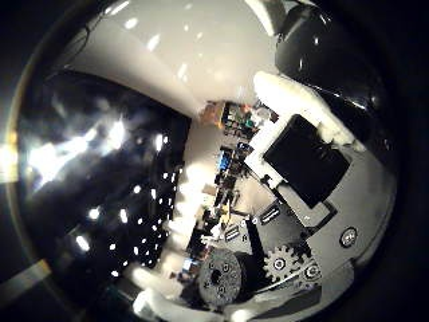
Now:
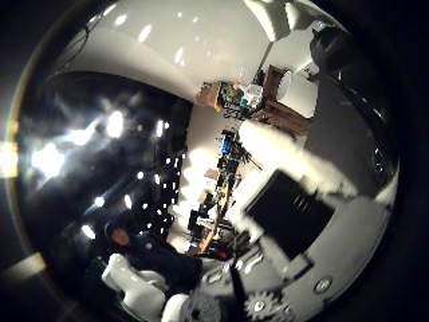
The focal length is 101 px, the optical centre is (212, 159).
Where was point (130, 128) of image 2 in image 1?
[130, 140]
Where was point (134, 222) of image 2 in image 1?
[129, 236]
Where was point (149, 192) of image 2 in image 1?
[145, 207]
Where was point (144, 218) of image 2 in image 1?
[138, 233]
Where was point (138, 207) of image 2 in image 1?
[133, 222]
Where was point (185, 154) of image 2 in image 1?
[182, 169]
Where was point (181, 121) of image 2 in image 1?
[180, 136]
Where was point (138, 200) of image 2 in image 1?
[134, 214]
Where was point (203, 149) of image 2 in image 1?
[200, 165]
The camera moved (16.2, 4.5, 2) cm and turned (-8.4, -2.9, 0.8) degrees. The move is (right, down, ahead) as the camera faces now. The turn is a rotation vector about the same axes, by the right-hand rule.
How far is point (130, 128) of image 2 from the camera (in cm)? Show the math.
Match in image 1: (130, 140)
Lens distortion: too large to triangulate
Depth ≈ 261.1 cm
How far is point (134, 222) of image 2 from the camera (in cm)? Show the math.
Match in image 1: (129, 236)
Lens distortion: too large to triangulate
Depth ≈ 325.8 cm
